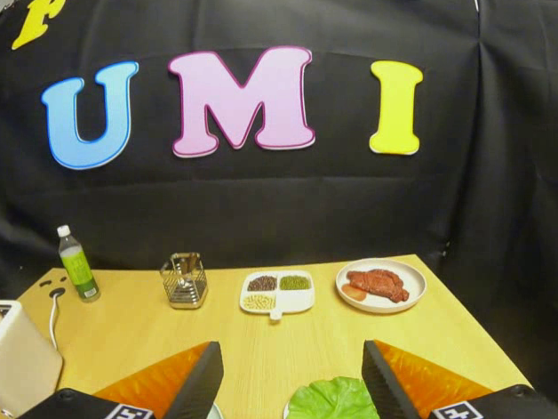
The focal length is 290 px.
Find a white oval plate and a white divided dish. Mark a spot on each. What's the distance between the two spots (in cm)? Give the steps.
White oval plate: pixel (375, 303), depth ≈ 58.0 cm
White divided dish: pixel (292, 299), depth ≈ 60.5 cm
Offset across the image ≈ 17.4 cm
Depth offset = 60.5 - 58.0 = 2.5 cm
Straight-line distance = √(offset across the image² + depth offset²) = √(17.4² + 2.5²) = 17.6 cm
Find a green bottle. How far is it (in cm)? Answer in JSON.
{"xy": [71, 253], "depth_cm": 53.2}
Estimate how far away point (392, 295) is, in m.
0.577
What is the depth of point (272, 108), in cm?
67.3
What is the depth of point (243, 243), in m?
0.809
